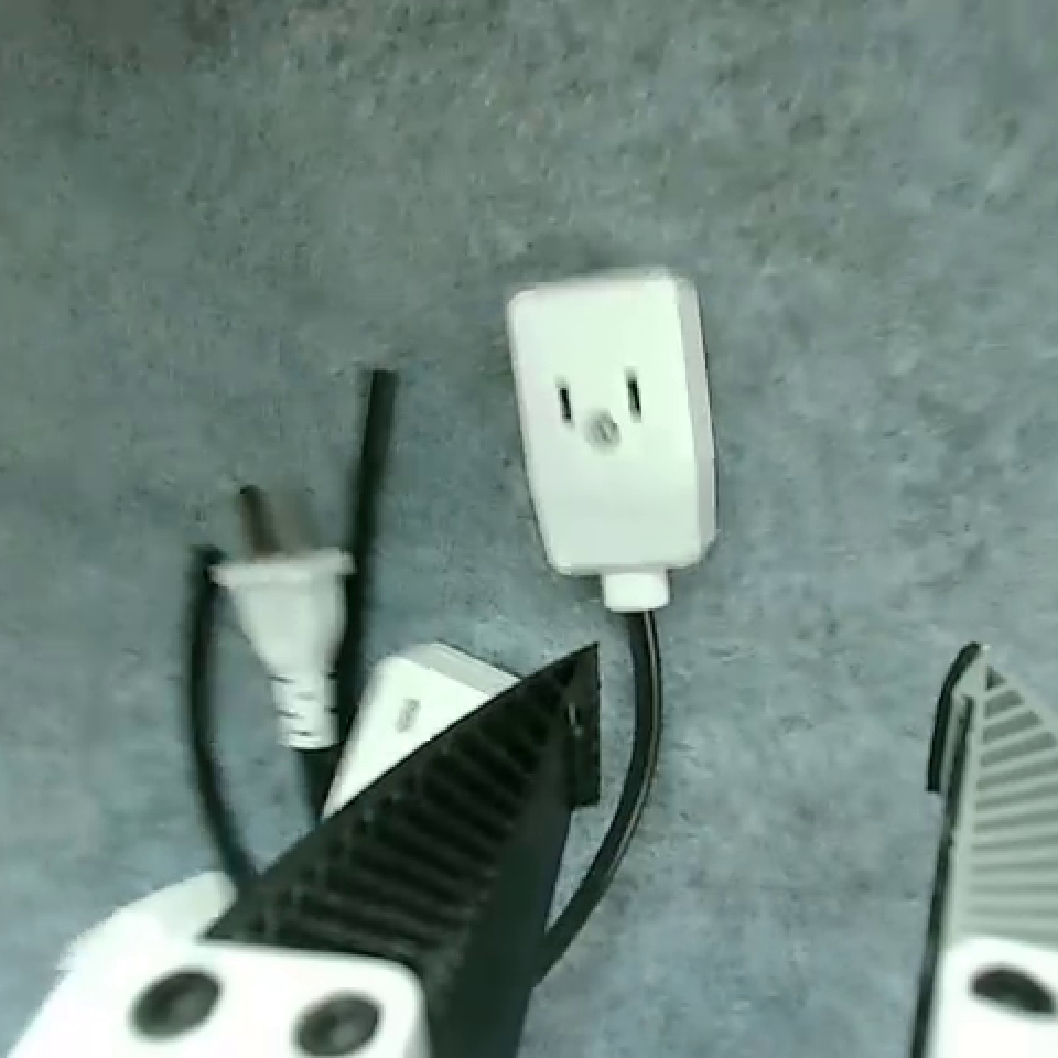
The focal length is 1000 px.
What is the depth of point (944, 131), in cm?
15.5
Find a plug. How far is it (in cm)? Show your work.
Location: (605, 347)
Edges: (599, 277), (636, 612)
Span in the image = sqrt((636 - 599)**2 + (612 - 277)**2) = 337 px
Physical span ~ 5.3 cm
Distance from the camera = focal length * physical span / span in the image = 1000 * 5.3 / 337 = 15.7 cm
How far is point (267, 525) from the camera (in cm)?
18.4
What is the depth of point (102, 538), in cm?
19.6
